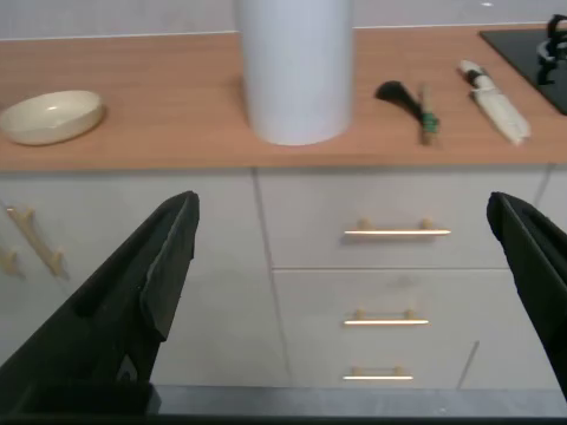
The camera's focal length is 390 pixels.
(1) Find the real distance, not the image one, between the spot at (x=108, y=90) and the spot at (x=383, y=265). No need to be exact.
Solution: ~21 inches
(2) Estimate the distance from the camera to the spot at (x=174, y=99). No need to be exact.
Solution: Maybe 24 inches.
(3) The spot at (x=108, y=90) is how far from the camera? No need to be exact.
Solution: 26 inches from the camera.
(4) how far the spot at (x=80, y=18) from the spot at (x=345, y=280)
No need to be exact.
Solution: approx 34 inches
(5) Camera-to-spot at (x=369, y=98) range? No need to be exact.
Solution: Close to 22 inches.
